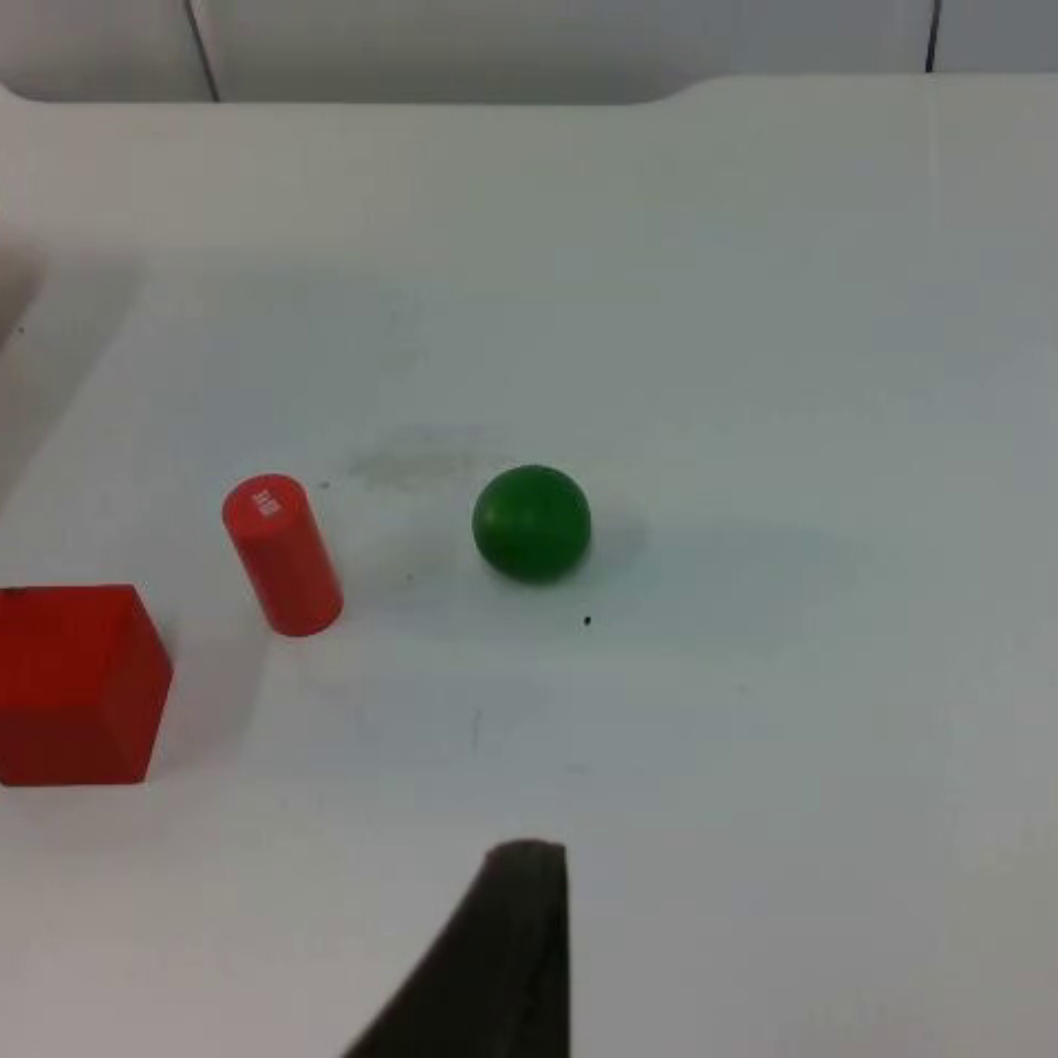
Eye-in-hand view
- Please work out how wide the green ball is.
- About 4.3 cm.
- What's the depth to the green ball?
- About 48.6 cm.
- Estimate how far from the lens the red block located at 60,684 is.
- About 42.5 cm.
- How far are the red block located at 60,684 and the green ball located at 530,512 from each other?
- About 16.5 cm.
